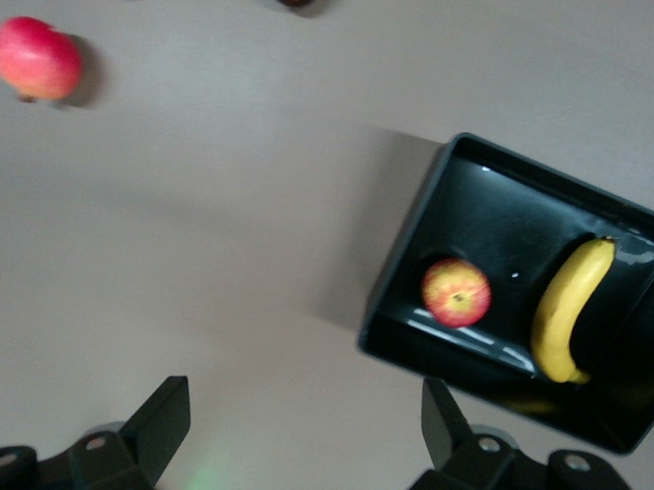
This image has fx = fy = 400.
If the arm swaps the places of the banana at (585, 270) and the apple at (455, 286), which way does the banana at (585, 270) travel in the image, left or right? Left
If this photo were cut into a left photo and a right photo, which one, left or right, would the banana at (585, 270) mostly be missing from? Left
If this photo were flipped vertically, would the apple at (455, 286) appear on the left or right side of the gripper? Right
